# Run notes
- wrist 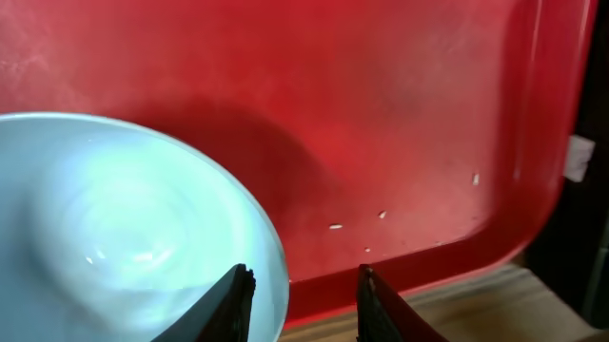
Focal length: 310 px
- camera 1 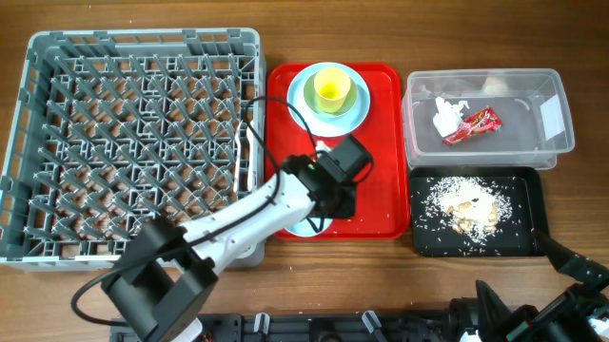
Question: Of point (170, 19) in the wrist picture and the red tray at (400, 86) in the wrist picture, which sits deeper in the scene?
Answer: the red tray at (400, 86) in the wrist picture

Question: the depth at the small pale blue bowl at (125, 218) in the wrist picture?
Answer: 12.9 cm

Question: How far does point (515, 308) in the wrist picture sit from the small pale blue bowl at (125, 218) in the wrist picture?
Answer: 25.3 cm

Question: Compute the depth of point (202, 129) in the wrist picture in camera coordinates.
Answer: 12.6 cm

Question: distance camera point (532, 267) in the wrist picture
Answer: 19.6 cm

